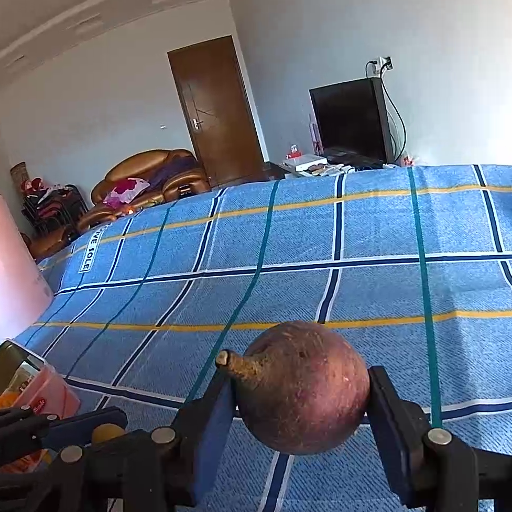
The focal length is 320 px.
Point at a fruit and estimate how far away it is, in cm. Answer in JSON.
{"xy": [301, 384], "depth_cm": 9.2}
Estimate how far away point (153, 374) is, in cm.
22.6
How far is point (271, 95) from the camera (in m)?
3.105
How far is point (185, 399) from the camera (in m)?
0.201
